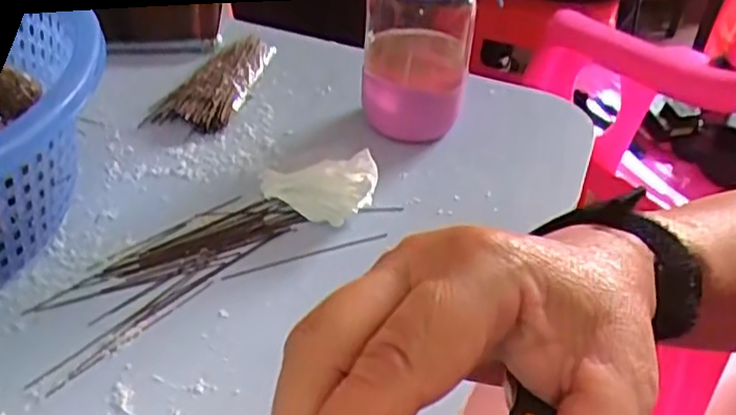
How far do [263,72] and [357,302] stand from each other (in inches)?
14.45

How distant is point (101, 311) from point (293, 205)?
0.122 metres

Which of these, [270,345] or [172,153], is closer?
[270,345]

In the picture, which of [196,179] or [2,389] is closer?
[2,389]

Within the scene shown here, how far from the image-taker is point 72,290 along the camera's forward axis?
36.8 cm

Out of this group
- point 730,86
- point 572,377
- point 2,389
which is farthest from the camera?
point 730,86

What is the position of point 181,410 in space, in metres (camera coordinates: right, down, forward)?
(-0.086, 0.094, 0.319)

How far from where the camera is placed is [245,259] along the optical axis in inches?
15.44

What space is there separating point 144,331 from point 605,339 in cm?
24.4

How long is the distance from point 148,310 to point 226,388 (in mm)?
65

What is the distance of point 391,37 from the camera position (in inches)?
17.46

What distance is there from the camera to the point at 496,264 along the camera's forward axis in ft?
0.594

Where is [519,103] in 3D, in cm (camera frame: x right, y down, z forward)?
(11.7, -8.0, 53.1)

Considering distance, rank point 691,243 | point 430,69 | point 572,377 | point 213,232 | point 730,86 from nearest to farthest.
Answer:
point 572,377 < point 691,243 < point 213,232 < point 430,69 < point 730,86

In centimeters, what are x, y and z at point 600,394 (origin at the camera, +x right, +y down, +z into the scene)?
(5.9, 4.8, 17.6)

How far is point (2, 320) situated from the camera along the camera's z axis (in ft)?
1.158

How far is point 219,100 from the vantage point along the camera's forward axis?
0.483 metres

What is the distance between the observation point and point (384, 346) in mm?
170

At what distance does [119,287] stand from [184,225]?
5.4cm

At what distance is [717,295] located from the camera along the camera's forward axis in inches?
10.66

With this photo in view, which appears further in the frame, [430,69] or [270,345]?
[430,69]

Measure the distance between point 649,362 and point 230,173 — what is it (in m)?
0.312

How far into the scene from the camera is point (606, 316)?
190 millimetres
